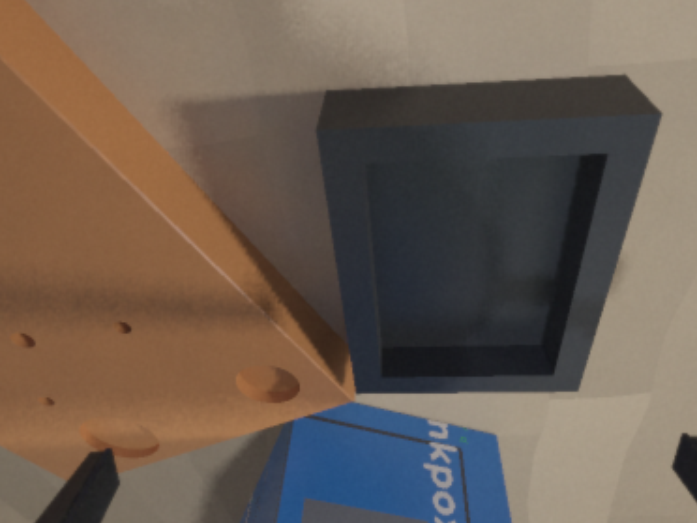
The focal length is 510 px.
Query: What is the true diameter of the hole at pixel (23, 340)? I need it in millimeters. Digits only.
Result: 7
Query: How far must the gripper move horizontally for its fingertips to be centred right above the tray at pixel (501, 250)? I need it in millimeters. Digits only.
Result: 19
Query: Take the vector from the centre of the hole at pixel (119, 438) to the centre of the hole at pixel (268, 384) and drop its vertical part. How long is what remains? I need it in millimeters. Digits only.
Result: 70
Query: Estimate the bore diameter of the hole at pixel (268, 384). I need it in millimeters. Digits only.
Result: 21
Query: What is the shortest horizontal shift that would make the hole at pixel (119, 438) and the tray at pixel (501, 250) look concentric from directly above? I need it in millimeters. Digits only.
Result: 147
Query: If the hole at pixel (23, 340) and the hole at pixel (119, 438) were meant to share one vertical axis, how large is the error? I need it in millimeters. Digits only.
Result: 57
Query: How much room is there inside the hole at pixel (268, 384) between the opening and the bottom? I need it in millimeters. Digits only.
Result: 4
